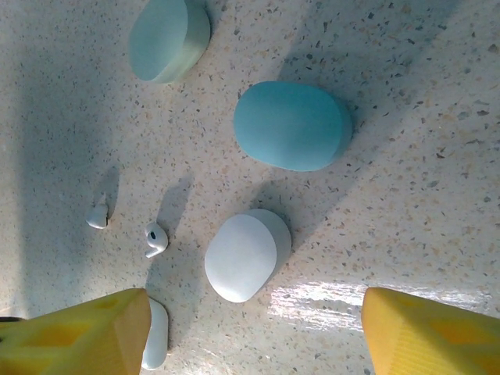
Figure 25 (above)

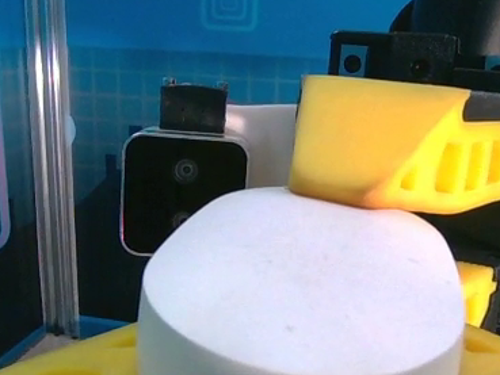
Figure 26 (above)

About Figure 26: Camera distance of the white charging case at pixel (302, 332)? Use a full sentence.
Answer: From where the picture was taken, the white charging case at pixel (302, 332) is about 5.2 cm away.
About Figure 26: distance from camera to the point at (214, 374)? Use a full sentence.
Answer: Along the camera's viewing axis, the point at (214, 374) is 5.0 cm out.
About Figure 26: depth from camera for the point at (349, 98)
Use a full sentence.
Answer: Measured from the camera, the point at (349, 98) is 10.1 cm away.
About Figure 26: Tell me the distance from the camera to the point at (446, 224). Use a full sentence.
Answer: In camera coordinates, the point at (446, 224) has a depth of 15.1 cm.
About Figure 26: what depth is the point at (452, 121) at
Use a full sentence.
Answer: The point at (452, 121) lies at roughly 9.6 cm from the camera.
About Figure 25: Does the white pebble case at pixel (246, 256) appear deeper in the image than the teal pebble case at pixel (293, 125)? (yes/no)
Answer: yes
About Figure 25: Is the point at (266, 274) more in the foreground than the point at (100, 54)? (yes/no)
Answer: yes
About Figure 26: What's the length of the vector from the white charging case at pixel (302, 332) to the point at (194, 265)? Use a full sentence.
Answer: From the white charging case at pixel (302, 332) to the point at (194, 265) it is 1.7 cm.
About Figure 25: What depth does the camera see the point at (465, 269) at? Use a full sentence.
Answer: The z-distance from the camera to the point at (465, 269) is 13.4 cm.
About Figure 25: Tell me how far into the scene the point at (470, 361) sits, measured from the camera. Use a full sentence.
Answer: The z-distance from the camera to the point at (470, 361) is 5.5 cm.
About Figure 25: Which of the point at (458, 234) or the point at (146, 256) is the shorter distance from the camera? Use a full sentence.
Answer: Between the point at (458, 234) and the point at (146, 256), the lens is nearest to the point at (458, 234).
